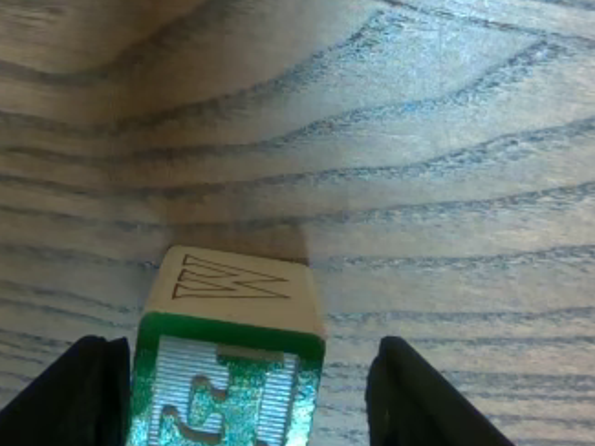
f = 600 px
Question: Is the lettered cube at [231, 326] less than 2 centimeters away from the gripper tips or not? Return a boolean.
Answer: true

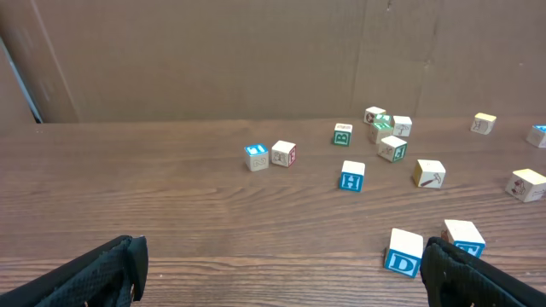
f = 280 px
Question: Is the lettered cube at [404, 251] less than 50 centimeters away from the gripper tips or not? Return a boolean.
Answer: true

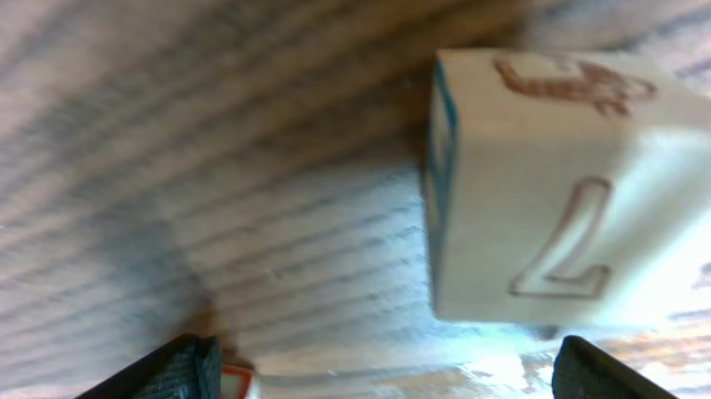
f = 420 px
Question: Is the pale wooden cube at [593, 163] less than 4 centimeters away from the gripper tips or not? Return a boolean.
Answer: false

